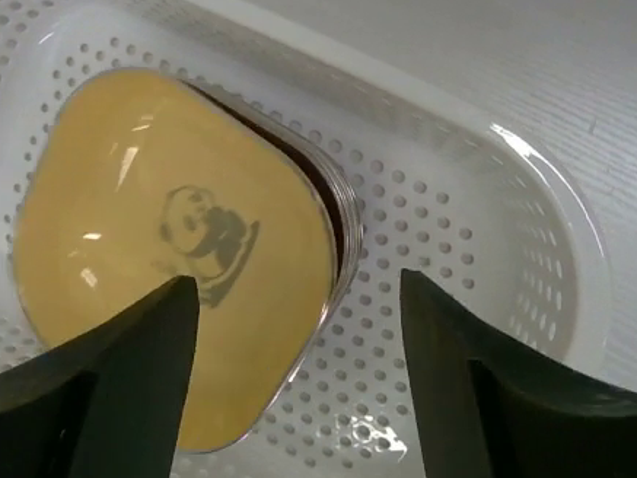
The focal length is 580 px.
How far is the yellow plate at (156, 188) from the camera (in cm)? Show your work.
Physical size ≈ 14.2 cm
Edges: (43, 155), (299, 353)
Apparent size = sqrt((299 - 43)^2 + (353 - 155)^2) = 324 px
Distance from the camera = focal length * physical size / apparent size = 580 * 14.2 / 324 = 25.4 cm
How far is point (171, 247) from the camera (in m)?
0.26
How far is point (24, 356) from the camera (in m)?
0.33
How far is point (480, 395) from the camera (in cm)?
7.7
